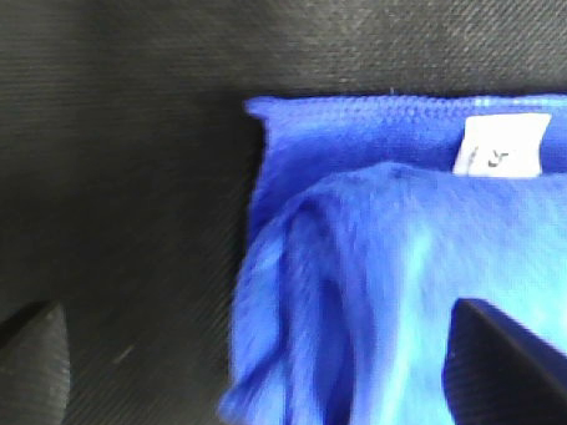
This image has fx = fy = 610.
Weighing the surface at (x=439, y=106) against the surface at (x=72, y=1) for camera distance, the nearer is the surface at (x=72, y=1).
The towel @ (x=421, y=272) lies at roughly 13.9 cm from the camera.
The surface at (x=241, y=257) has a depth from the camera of 15.6 cm.
